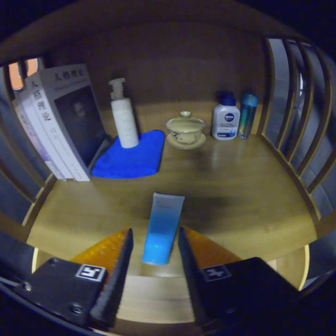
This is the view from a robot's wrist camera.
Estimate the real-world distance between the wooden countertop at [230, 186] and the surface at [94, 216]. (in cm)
23.3

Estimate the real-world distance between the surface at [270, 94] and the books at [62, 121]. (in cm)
43.9

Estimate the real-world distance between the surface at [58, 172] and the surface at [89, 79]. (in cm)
25.6

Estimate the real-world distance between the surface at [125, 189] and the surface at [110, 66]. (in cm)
30.9

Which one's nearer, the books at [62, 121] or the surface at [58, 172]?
books at [62, 121]

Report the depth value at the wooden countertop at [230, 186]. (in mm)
241

